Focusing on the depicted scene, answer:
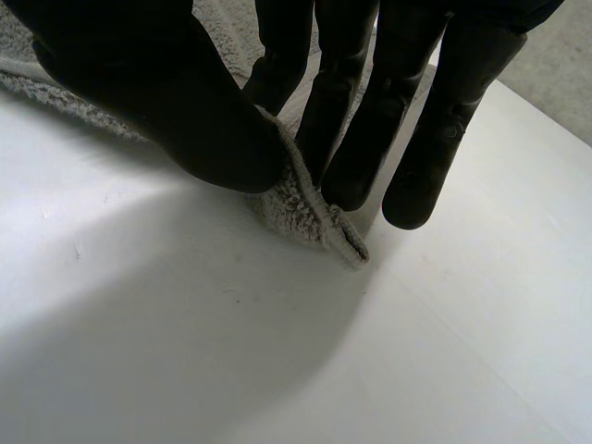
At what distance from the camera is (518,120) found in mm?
466

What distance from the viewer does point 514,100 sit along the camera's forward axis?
0.525 metres

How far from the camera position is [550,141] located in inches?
18.19

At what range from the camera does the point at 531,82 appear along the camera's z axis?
1.800 feet

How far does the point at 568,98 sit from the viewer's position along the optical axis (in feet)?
1.735

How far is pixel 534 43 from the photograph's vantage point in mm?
529
